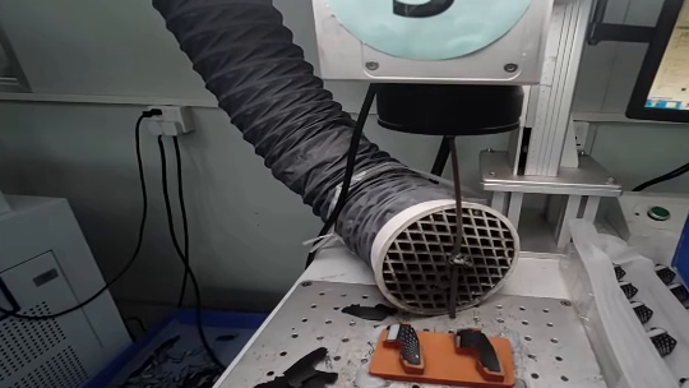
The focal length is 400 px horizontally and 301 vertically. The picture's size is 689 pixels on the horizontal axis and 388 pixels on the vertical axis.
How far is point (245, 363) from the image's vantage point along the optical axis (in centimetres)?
39.4

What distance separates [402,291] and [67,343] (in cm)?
98.7

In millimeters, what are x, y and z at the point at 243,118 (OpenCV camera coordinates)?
(-132, -138, 583)

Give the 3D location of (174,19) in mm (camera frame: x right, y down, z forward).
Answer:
(-211, -298, 560)

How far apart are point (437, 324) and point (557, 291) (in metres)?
0.160

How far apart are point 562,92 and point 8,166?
1.496 meters

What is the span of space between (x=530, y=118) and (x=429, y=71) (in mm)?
345

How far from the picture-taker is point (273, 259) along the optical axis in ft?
4.650

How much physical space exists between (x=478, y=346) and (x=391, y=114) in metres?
0.285

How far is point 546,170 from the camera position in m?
0.488

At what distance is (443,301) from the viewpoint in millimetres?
416

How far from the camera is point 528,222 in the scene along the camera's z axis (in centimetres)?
64.1

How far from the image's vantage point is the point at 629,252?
1.409 ft

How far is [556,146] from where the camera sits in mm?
468

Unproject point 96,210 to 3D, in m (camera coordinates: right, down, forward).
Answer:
(-0.618, 0.054, 1.199)

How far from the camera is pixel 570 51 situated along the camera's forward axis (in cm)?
40.1

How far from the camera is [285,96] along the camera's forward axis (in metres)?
0.554

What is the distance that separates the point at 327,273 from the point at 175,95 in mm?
818
